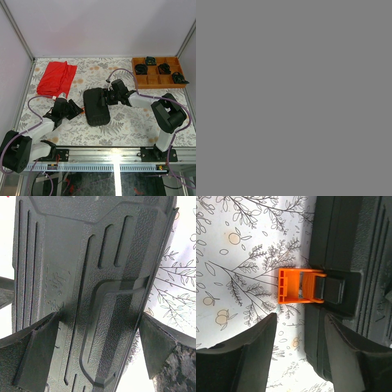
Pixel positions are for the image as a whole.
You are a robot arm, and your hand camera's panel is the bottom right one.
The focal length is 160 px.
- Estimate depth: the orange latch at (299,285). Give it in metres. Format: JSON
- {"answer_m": 0.176}
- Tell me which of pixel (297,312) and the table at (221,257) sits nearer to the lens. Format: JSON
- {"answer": "table at (221,257)"}
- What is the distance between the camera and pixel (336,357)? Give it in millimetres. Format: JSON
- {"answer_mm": 93}
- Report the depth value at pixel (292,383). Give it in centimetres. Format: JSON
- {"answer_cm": 21.8}
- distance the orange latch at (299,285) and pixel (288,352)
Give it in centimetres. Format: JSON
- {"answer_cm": 8.6}
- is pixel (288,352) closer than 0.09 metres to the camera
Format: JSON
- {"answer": false}
